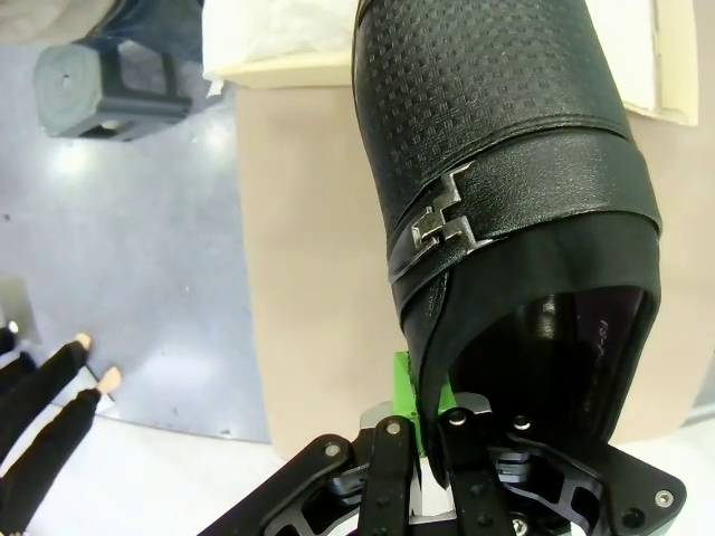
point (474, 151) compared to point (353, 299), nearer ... Point (474, 151)
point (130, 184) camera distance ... 128.2 cm
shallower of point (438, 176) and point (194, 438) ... Point (438, 176)
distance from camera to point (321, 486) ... 9.4 cm
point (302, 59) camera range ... 21.4 cm
